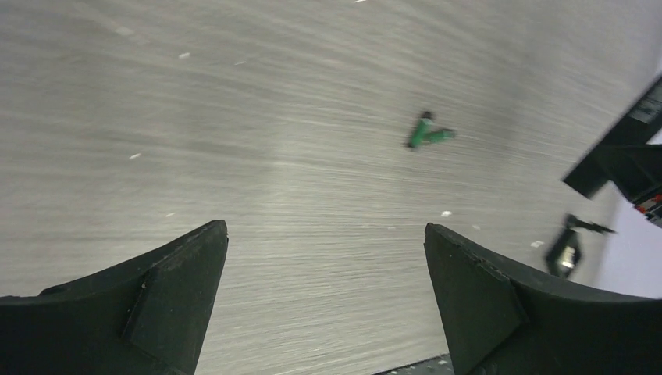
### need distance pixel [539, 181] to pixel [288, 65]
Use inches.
They're about 16.2 inches apart.

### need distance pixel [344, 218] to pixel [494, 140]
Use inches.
They're about 8.9 inches apart.

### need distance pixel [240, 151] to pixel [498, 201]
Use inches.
They're about 13.6 inches apart.

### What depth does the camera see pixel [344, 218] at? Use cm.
Looks like 31.6 centimetres.

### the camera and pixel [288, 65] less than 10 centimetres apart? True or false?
False

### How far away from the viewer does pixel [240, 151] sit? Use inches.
About 9.9 inches.

